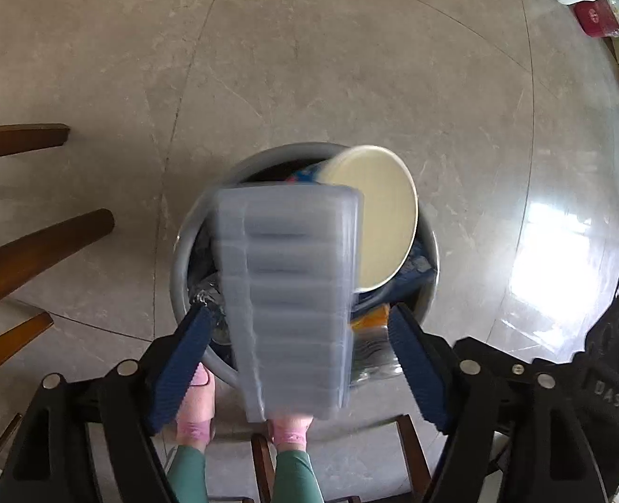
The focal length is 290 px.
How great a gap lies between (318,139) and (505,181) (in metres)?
0.468

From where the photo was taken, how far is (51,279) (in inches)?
15.29

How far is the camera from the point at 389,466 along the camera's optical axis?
67.6 cm

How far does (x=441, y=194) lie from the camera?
0.532 meters

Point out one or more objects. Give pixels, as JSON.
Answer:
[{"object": "grey round trash bin", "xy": [186, 246]}, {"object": "clear ribbed plastic tray", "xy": [294, 298]}, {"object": "white paper cup", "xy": [383, 213]}]

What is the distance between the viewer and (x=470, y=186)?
21.49 inches

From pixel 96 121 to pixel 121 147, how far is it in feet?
0.248

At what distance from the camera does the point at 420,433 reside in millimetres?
660

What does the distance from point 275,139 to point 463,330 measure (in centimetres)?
59.4

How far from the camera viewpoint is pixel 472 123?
519mm

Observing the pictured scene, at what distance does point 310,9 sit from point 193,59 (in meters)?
0.233

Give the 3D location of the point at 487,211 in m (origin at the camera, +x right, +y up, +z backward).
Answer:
(0.403, 0.086, -0.570)

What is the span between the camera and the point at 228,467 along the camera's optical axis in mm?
552

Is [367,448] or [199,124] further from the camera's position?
[367,448]

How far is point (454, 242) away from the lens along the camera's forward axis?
0.561m

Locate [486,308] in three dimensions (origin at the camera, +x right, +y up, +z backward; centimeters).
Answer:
(44.6, -14.7, -62.9)

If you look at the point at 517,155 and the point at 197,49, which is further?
the point at 517,155
